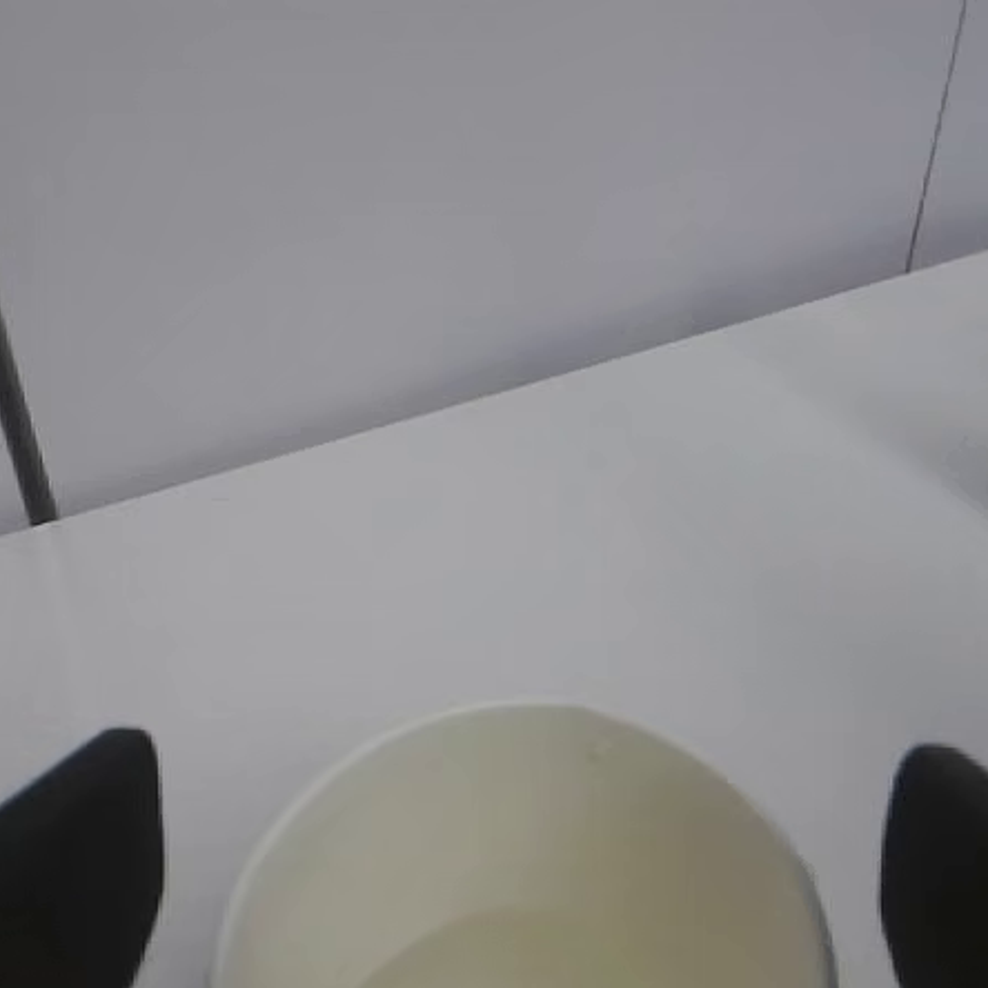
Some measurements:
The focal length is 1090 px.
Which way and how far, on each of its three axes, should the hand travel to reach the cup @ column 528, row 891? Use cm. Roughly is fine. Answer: Left: 0 centimeters, down: 4 centimeters, forward: 3 centimeters
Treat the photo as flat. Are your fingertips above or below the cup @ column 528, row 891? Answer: Above
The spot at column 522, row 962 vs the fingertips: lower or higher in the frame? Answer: Lower
